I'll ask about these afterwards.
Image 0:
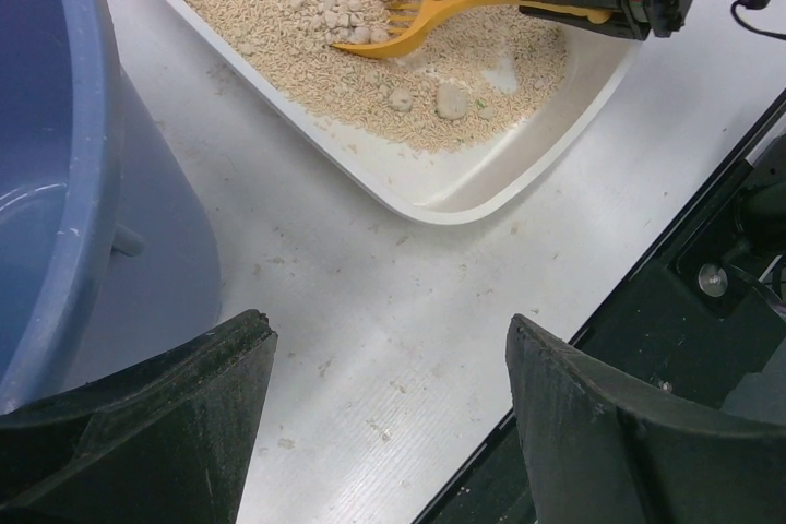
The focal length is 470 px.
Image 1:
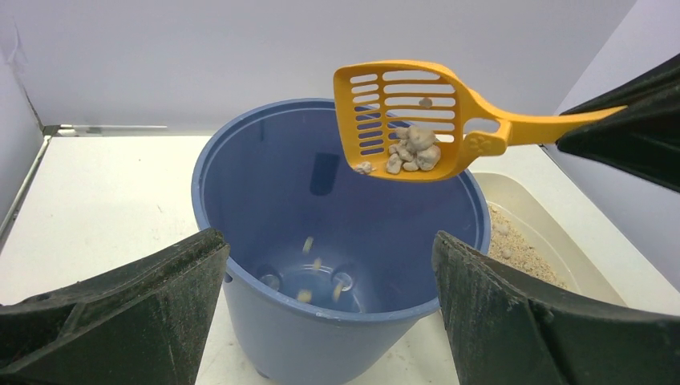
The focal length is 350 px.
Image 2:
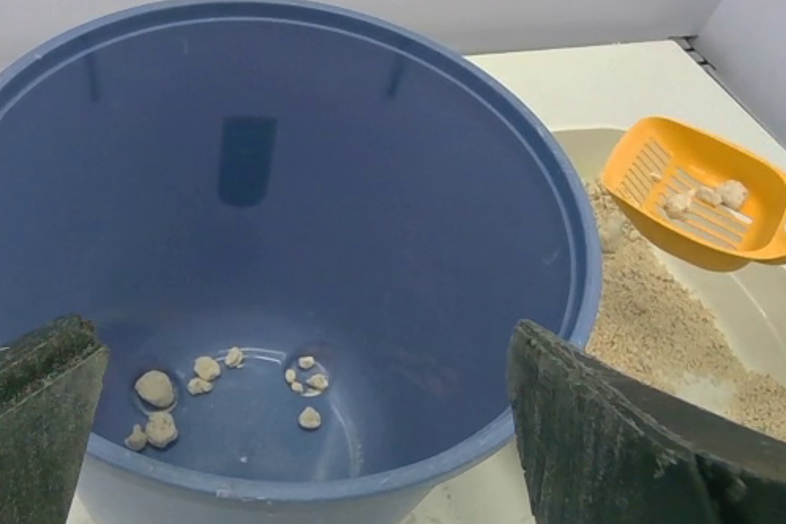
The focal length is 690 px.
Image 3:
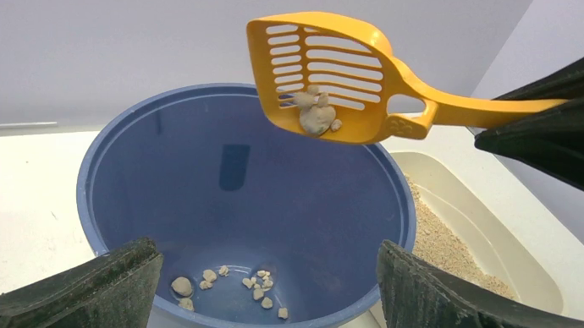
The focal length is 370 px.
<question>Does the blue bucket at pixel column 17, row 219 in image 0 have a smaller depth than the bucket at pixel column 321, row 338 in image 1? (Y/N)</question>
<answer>N.</answer>
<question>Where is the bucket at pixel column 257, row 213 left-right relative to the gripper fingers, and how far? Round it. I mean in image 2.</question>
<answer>Left by 4 centimeters.</answer>
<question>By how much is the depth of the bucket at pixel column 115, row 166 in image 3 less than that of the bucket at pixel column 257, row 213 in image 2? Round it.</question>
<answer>14 centimeters.</answer>
